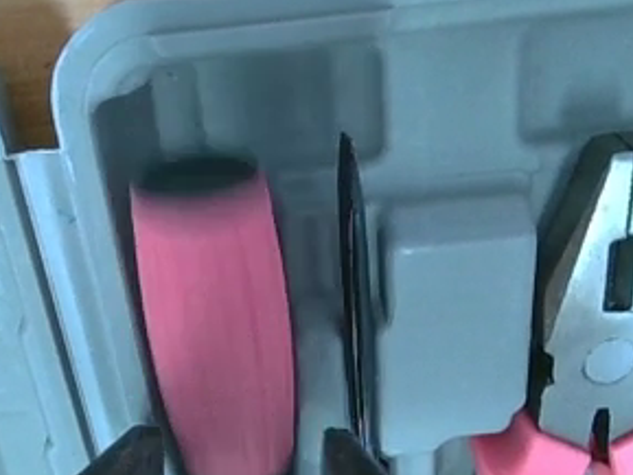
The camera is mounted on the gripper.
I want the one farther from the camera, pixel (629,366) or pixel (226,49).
pixel (629,366)
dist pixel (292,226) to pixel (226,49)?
34 mm
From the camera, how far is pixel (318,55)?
132 mm
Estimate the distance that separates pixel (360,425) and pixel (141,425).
40 mm
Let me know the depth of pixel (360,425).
154 mm
